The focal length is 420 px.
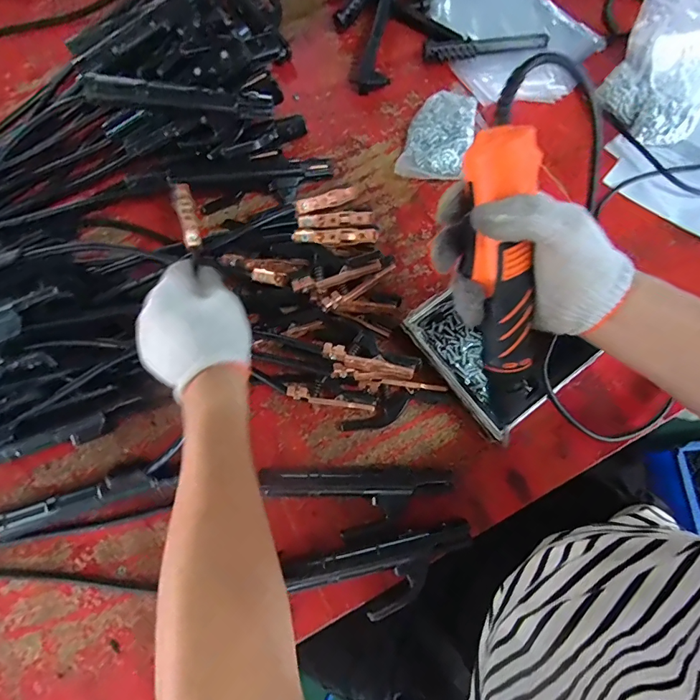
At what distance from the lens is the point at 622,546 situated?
1.157 feet

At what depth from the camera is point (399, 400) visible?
462mm

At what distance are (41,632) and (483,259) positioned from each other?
0.53m

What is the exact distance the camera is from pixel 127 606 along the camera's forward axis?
0.42 metres

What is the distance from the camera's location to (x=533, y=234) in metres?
0.28

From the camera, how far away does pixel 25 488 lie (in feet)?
1.47

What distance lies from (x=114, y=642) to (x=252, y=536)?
231 millimetres

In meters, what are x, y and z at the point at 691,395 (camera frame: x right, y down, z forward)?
(0.273, 0.036, 0.338)

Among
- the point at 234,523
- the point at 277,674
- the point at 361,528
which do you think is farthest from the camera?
the point at 361,528

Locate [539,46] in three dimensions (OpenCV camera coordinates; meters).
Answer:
(0.268, -0.429, 0.598)

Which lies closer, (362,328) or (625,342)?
(625,342)

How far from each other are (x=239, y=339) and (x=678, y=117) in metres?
0.61

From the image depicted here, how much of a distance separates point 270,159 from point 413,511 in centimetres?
44.6

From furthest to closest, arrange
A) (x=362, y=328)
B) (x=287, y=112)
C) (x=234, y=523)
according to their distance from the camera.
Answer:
1. (x=287, y=112)
2. (x=362, y=328)
3. (x=234, y=523)

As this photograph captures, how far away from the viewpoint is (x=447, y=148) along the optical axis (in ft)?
1.78

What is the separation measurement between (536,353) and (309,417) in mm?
246

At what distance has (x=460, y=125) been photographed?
54.2 cm

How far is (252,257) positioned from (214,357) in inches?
6.59

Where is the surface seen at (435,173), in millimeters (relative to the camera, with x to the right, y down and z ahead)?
(109, -224, 538)

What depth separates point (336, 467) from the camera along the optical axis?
446 mm

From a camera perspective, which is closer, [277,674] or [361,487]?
[277,674]

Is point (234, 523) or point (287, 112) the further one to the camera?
point (287, 112)

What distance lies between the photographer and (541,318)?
1.087ft
